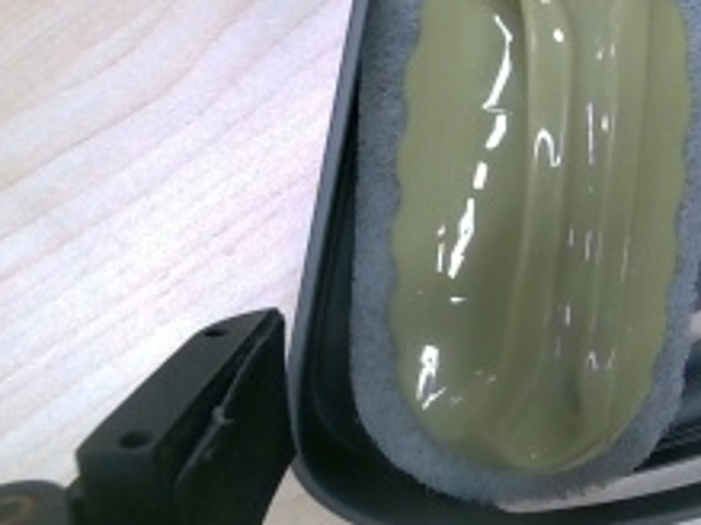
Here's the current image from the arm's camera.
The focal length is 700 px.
[request] Can you tell me which is farther away, the point at 280,452 or the scrubber near 526,452?
[reply] The scrubber near 526,452 is farther.
[request] Please determine how far apart the scrubber near 526,452 and the point at 62,408 are.
[reply] About 11.8 cm apart.
[request] Is the point at 638,436 more in the foreground than the point at 110,372? Answer yes or no.
[reply] yes
[request] How far into the scene is the point at 523,174, counting from the camera?
[reply] Close to 13.4 cm.
[request] For this image, is the point at 660,494 less than 9 cm away from the camera? Answer yes or no.
[reply] no
[request] I want to know how far the point at 292,289 is from the camera.
[reply] Around 18.1 cm.
[request] So how far away from us is the point at 62,408 in this picture?
[reply] Looks like 18.7 cm.
[request] Based on this photo, what's the distance between the point at 638,436 and the point at 280,452?
[reply] Looks like 9.5 cm.
